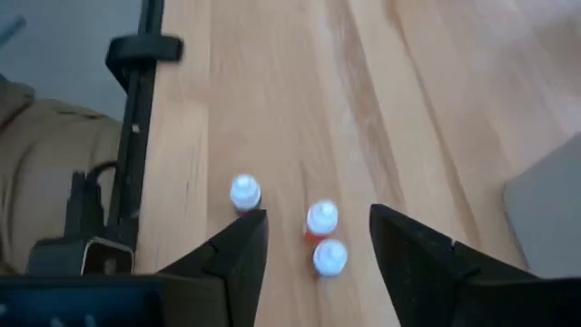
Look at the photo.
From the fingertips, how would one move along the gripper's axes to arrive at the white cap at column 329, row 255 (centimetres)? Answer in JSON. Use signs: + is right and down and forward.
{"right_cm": 1.0, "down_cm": 4.5, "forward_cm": 3.5}
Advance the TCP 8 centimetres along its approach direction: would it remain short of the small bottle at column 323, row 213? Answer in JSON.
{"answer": false}
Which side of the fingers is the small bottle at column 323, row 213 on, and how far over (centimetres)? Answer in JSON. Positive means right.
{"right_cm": 0.7}
